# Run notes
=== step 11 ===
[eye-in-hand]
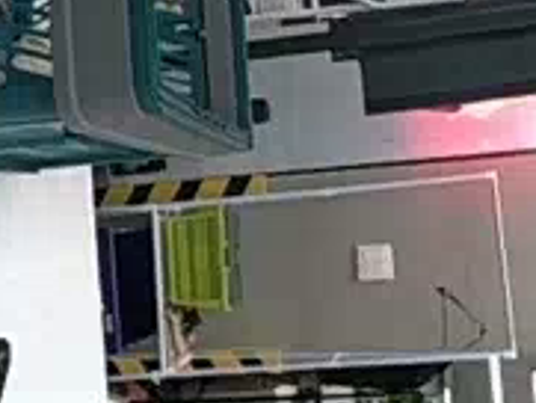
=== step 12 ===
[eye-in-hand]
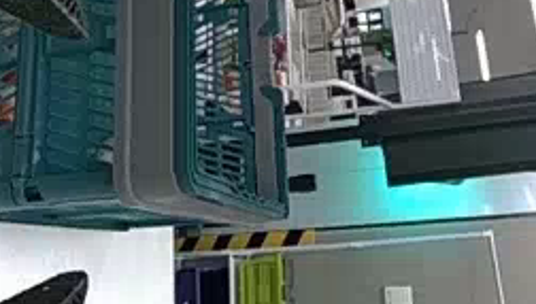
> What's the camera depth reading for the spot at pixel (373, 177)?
2.32 m
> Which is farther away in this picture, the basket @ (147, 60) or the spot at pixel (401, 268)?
The spot at pixel (401, 268)
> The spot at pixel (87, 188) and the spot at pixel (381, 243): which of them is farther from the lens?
The spot at pixel (381, 243)
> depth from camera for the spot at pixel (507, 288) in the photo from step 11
2.17 m
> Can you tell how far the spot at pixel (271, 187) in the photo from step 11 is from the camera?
2.43 m
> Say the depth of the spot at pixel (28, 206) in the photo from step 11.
0.69 m
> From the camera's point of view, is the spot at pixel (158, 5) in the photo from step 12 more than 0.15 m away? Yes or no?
Yes
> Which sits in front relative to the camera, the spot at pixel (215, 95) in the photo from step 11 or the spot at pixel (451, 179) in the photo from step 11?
The spot at pixel (215, 95) in the photo from step 11
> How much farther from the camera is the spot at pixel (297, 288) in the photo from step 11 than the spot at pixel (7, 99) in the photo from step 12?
1.98 m
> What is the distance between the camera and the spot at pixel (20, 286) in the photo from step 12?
0.47 m
